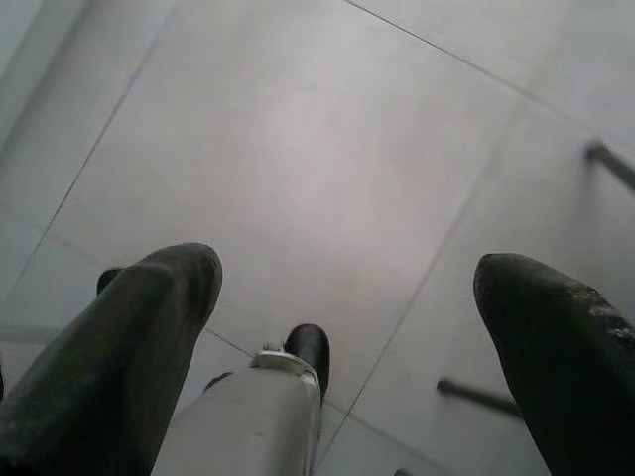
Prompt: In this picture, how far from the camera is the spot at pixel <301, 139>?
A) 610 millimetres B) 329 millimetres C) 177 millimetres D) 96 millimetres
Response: A

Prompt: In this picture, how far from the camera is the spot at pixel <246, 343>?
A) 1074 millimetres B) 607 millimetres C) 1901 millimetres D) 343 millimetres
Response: B

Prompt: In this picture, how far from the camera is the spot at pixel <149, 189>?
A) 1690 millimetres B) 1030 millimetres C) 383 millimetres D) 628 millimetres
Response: D

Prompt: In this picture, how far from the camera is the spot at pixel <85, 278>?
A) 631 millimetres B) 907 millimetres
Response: A

